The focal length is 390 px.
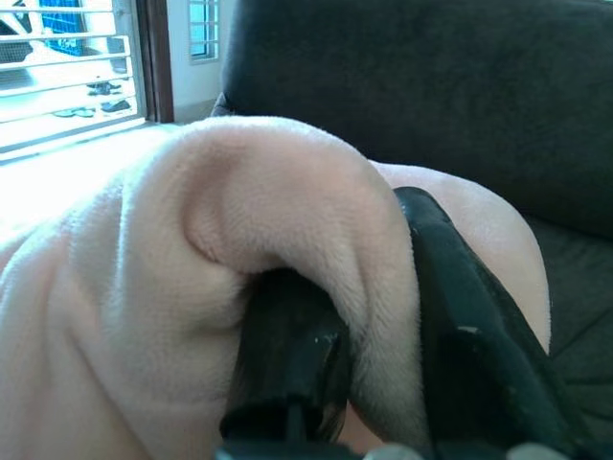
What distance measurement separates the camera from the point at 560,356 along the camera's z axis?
41.1 centimetres

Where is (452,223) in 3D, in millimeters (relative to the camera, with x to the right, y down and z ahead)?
(28, 1, 73)

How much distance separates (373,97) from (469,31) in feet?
0.376

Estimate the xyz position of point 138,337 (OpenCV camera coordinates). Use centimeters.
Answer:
(-2.8, 2.0, 6.5)

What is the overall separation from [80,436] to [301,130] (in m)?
0.073

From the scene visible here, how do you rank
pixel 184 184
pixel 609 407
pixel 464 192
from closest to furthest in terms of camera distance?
1. pixel 184 184
2. pixel 464 192
3. pixel 609 407

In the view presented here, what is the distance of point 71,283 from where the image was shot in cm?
7.7

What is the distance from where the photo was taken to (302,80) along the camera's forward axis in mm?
474

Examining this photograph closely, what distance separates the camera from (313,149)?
0.061 meters

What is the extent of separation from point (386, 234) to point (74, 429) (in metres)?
0.072

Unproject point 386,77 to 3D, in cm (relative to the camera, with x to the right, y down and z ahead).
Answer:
(9.0, -15.9, 42.8)

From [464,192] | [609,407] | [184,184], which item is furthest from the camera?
[609,407]

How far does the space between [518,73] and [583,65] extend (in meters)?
0.054

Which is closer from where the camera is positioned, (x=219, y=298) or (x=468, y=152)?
(x=219, y=298)

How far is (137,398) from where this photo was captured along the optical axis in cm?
7.1

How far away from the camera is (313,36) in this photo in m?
0.457

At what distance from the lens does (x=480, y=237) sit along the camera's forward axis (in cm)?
9.7

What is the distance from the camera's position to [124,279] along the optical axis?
6.5cm

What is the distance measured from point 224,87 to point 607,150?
0.462m

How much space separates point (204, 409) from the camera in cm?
6.9

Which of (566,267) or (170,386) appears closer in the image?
(170,386)

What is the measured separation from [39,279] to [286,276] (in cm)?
5.6

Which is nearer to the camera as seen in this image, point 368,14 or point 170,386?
point 170,386
